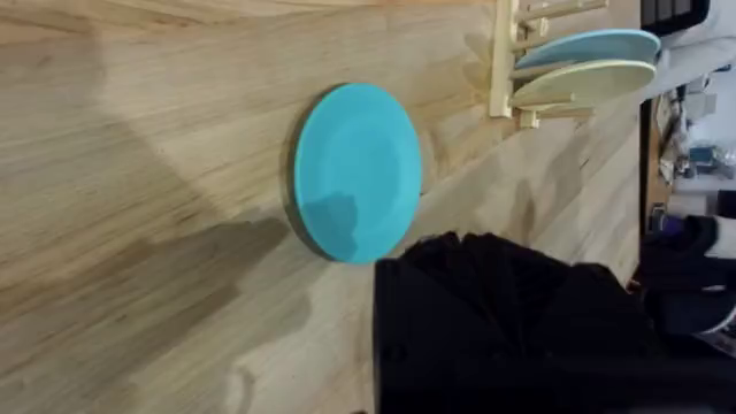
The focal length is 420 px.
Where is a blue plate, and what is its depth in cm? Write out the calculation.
Position in the image: (359, 159)
Edge pixels: (358, 84), (358, 262)
Span in the image = 262 - 84 = 178 px
Real span: about 11.3 cm
Depth = focal length * real span / span in the image = 420 * 11.3 / 178 = 26.7 cm
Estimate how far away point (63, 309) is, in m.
0.165
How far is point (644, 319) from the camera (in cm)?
14.0
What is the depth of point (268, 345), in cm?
23.6
